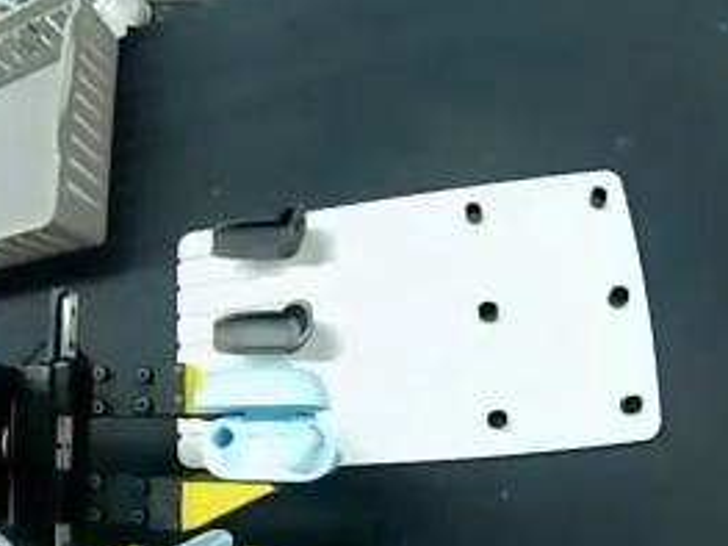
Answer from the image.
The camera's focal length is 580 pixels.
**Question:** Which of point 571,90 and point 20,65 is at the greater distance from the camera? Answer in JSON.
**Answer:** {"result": "point 20,65"}

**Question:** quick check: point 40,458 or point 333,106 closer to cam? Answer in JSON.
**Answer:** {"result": "point 40,458"}

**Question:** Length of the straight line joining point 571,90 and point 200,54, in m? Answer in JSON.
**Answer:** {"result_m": 0.294}

